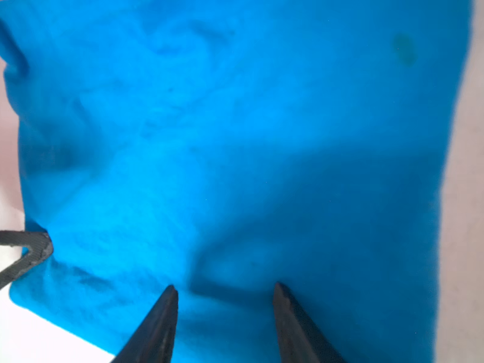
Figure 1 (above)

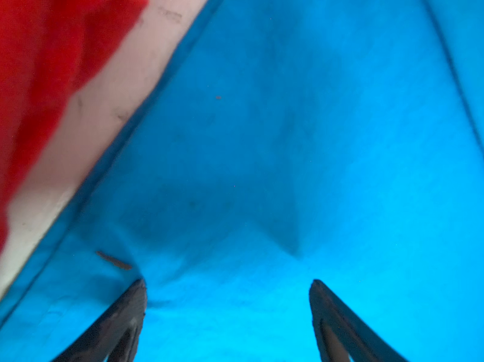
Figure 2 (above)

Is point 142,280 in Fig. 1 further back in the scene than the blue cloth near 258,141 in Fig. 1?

yes

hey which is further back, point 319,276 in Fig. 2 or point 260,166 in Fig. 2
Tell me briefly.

Point 319,276 in Fig. 2 is the farther one.

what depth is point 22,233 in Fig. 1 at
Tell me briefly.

About 5.4 in.

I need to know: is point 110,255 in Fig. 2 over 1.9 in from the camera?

yes

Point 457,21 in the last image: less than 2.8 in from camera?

no

